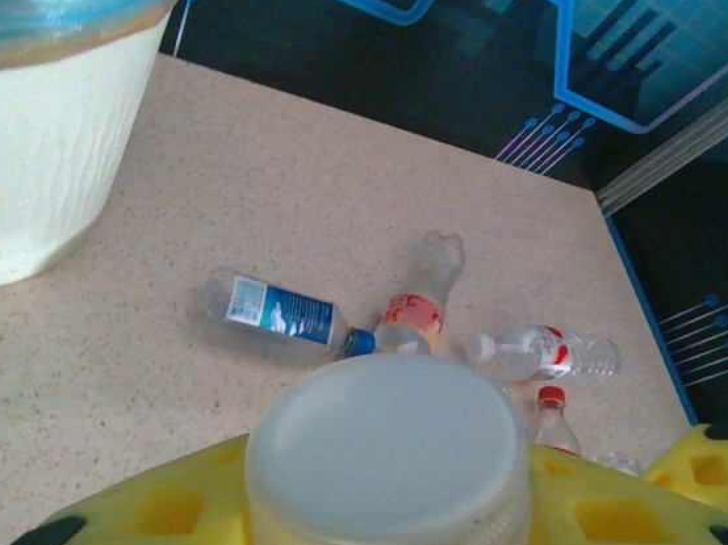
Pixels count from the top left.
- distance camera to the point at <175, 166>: 52.6 cm
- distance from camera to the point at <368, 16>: 58.7 cm
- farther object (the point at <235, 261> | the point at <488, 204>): The point at <488, 204>
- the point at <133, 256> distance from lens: 45.8 cm
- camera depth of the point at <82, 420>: 37.7 cm
